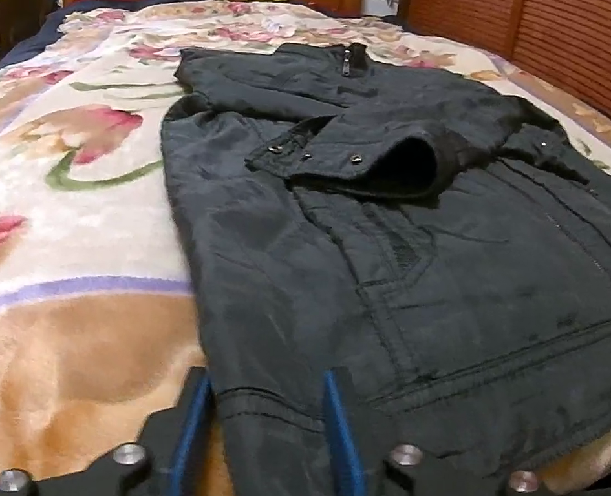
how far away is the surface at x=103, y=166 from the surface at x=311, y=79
27 centimetres.
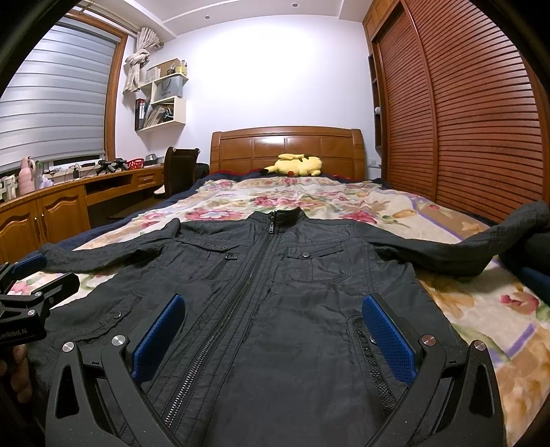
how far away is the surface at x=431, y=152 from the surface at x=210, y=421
125 centimetres.
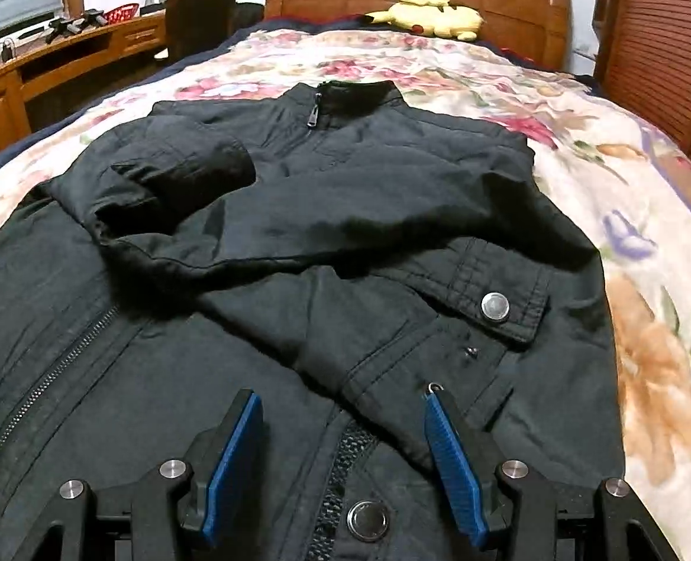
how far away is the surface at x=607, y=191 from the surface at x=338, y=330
39 centimetres.
